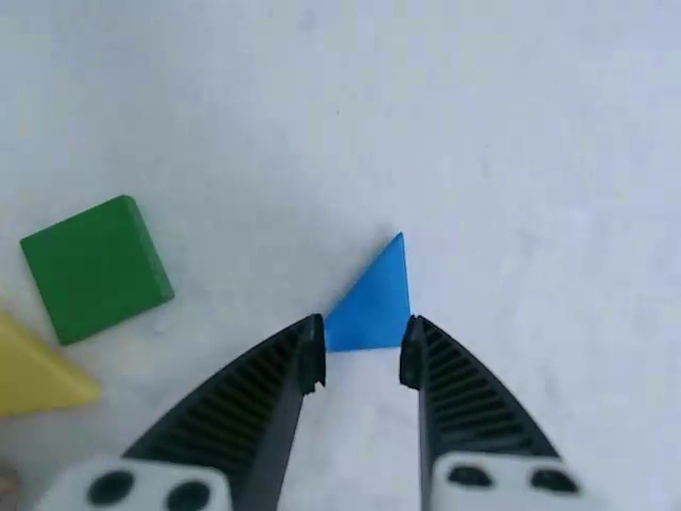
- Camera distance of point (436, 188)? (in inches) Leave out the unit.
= 6.7
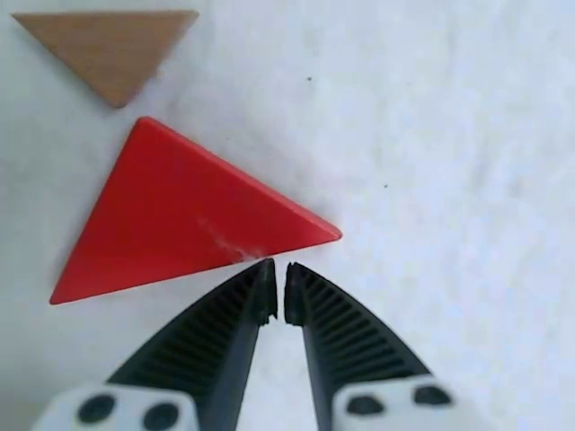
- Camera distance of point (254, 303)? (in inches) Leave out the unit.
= 4.5
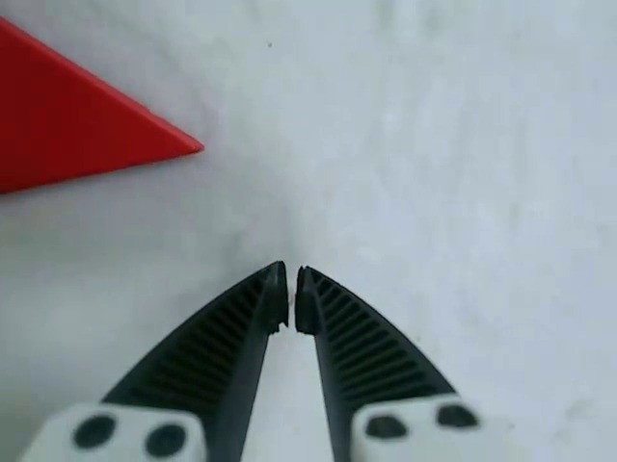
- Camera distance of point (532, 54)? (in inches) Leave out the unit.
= 5.3
